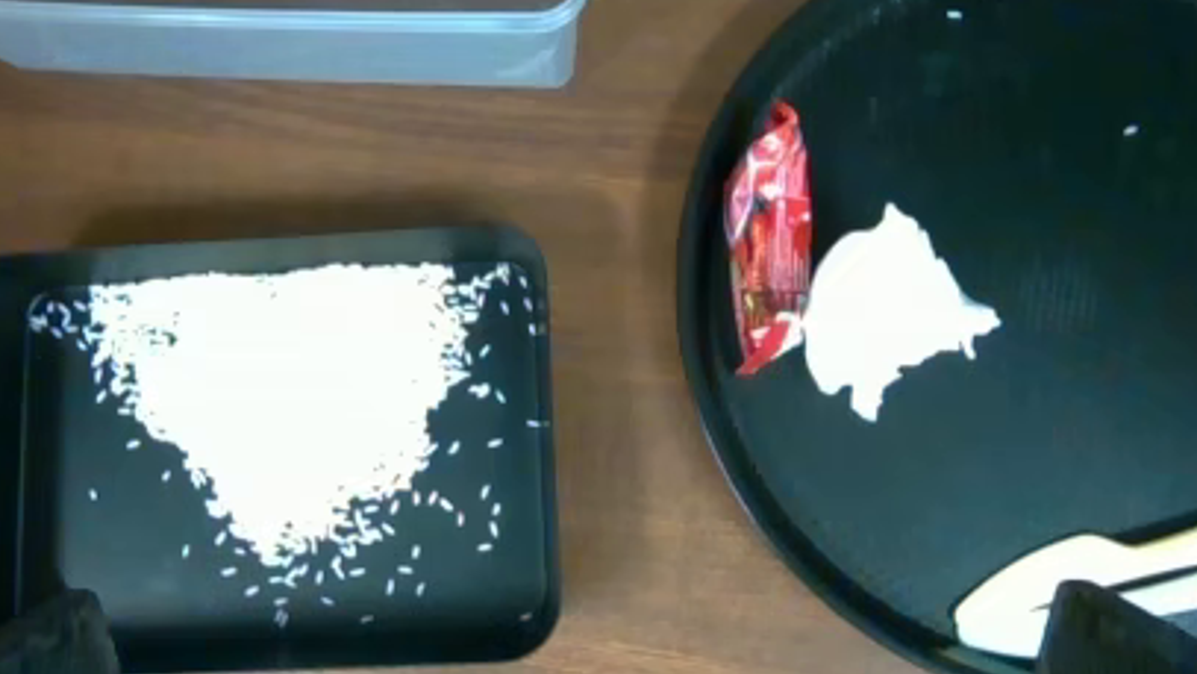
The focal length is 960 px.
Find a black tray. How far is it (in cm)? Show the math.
Position in the image: (69, 516)
Edges: (233, 242), (249, 669)
Apparent size = √((249 − 233)² + (669 − 242)²) = 427 px
Actual size ≈ 19.2 cm
Depth = focal length × actual size ÷ apparent size = 960 × 19.2 ÷ 427 = 43.2 cm
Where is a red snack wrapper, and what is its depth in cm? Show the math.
Position in the image: (769, 183)
Edges: (767, 133), (767, 363)
Apparent size = 363 − 133 = 230 px
Actual size ≈ 10.0 cm
Depth = focal length × actual size ÷ apparent size = 960 × 10.0 ÷ 230 = 41.7 cm
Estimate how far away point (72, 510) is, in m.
0.443
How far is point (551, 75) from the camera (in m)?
0.448
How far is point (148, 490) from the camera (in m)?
0.443
